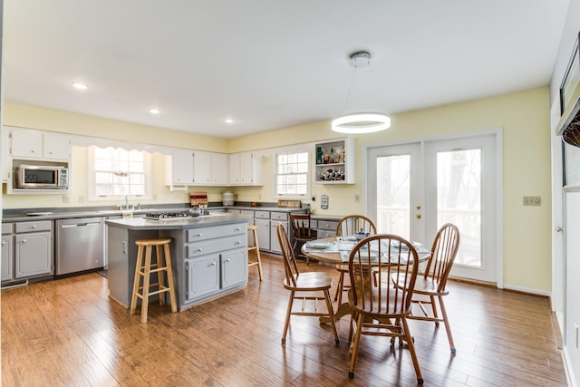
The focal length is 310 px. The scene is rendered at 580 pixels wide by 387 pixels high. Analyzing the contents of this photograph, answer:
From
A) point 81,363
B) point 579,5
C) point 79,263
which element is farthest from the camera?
point 79,263

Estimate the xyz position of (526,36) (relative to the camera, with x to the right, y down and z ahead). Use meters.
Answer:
(1.87, -1.24, 2.44)

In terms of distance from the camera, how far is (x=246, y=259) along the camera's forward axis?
375cm

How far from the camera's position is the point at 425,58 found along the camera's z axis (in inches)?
111

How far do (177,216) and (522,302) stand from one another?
4.06m

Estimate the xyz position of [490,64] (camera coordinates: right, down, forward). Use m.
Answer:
(1.92, -1.23, 2.95)

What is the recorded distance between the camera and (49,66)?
2.99m

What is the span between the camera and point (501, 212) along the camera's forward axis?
3.74m

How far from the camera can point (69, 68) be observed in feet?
9.95

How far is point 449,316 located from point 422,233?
1549mm

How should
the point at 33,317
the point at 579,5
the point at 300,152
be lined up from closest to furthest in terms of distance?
1. the point at 579,5
2. the point at 33,317
3. the point at 300,152

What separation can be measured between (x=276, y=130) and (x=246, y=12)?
151 inches

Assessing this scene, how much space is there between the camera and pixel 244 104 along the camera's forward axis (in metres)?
4.27

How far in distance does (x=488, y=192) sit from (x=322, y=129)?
2651 millimetres

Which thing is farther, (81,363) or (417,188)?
(417,188)

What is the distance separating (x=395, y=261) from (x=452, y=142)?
2680 mm

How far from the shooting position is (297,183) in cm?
592

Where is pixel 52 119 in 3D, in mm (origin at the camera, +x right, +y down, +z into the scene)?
(-3402, -1063, 4406)

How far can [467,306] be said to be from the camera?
10.5ft

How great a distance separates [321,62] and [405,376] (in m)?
2.65

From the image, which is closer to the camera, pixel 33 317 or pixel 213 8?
pixel 213 8

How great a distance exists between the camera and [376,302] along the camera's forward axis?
86.7 inches

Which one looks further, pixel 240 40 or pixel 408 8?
pixel 240 40
